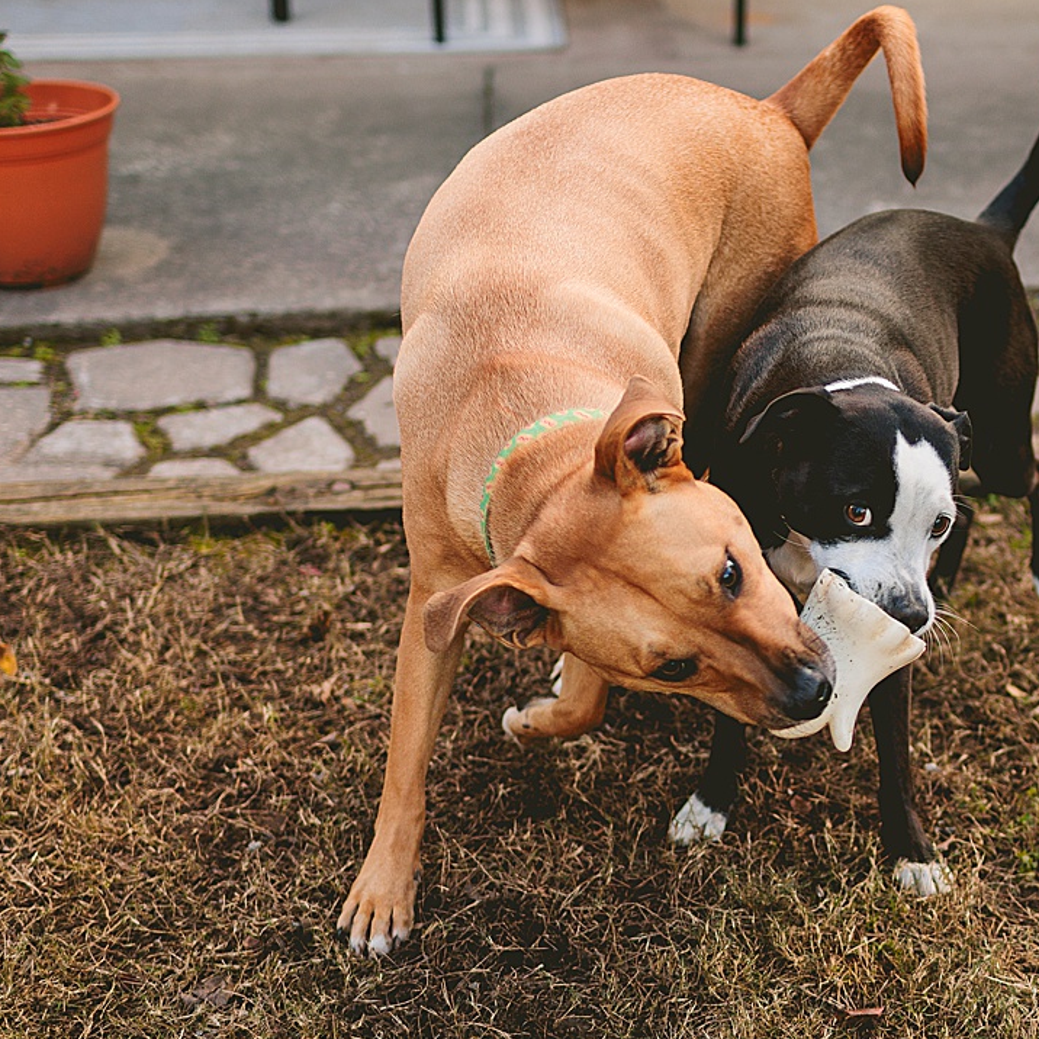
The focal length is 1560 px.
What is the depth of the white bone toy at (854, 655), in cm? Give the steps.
Opposite edges: (876, 605), (776, 736)
Actual size ≈ 22.3 cm
Size in pixels = sqrt((876 - 776)^2 + (736 - 605)^2) = 165 px
Depth = focal length * actual size / size in pixels = 1560 * 22.3 / 165 = 210.8 cm
